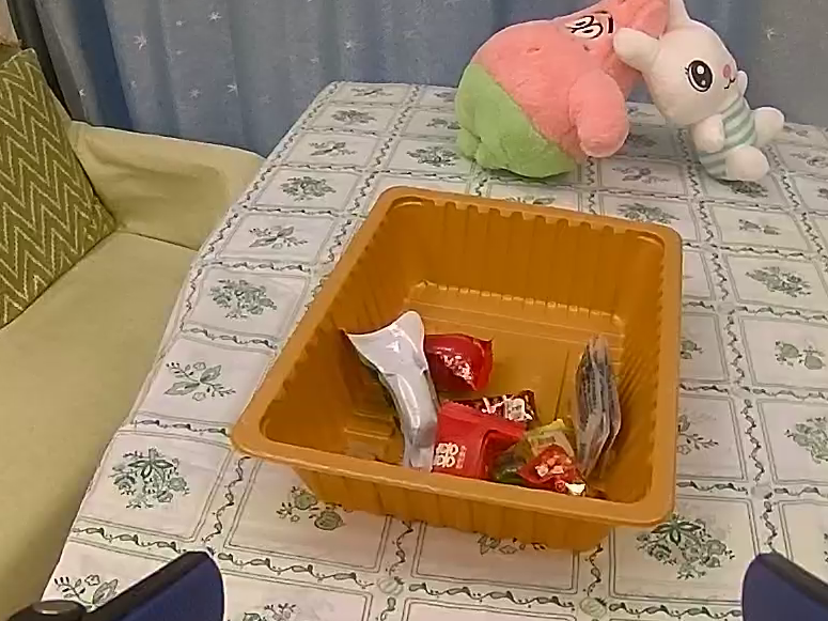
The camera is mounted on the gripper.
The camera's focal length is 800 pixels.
the orange plastic tray width: 0.211m
proximity winner the orange plastic tray vs the white rabbit: The orange plastic tray
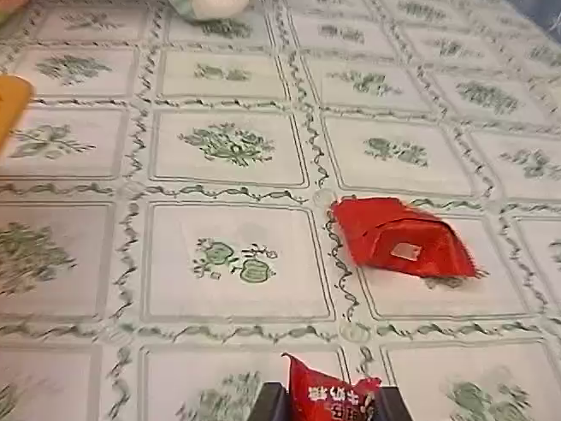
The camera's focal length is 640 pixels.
the red snack packet at x=386, y=234 width: 0.031m
